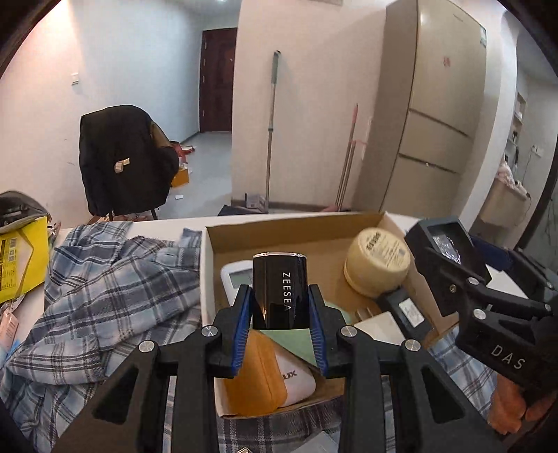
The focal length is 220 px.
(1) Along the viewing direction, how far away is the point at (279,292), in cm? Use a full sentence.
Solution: The point at (279,292) sits 10.6 cm from the camera.
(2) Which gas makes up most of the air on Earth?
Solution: Nitrogen.
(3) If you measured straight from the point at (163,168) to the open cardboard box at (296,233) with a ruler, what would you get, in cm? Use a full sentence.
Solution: Between the point at (163,168) and the open cardboard box at (296,233), the distance is 112.5 cm.
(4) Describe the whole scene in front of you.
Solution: I'm at a table partly covered by a blue-grey plaid cloth, with an open box of mixed items in the middle. Behind it are pale walls, tall grey cabinets, a couple of long poles leaning upright and a chair with dark clothing over it. A hallway leads away to a door at the back left.
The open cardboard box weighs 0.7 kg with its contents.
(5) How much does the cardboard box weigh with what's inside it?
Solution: It weighs 0.7 kg with its contents.
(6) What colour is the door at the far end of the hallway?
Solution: Dark reddish brown.
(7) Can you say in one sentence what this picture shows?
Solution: My gripper is holding a small glossy black item above an open cardboard box of assorted containers, on a table with a plaid cloth.
